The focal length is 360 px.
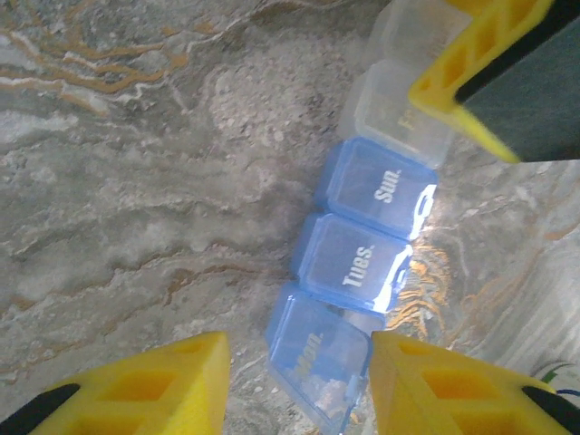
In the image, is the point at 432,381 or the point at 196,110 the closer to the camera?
the point at 432,381

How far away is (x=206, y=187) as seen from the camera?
132 mm

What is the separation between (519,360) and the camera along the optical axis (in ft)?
0.593

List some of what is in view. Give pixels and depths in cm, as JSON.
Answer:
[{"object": "pill organizer", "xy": [362, 245], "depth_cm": 12.6}]

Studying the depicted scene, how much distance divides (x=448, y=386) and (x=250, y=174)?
0.095 metres

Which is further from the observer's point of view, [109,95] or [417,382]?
[109,95]

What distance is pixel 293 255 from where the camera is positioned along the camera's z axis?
0.465ft

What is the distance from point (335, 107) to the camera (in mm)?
144

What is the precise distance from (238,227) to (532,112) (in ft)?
0.323

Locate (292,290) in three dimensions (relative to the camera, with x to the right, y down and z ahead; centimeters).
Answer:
(-0.1, 2.6, 12.6)

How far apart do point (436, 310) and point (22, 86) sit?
18.3 cm

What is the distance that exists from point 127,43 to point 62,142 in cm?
4.0

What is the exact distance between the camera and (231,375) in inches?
5.48

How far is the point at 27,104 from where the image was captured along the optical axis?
11.4 cm

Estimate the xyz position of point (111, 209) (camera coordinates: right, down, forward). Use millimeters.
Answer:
(-64, -3, 123)

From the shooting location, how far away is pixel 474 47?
0.296 feet

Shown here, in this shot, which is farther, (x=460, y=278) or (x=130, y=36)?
(x=460, y=278)

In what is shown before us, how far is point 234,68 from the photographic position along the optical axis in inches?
5.18
